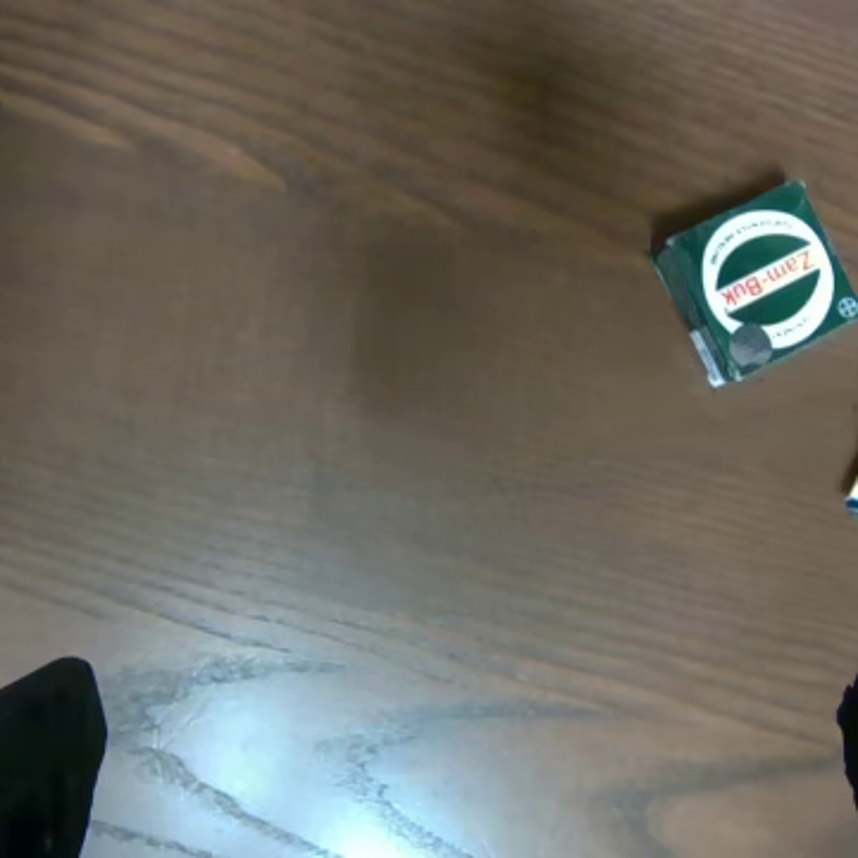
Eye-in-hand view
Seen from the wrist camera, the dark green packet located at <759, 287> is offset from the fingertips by 11.4 cm right.
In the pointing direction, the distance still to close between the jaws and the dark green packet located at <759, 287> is 22.5 cm.
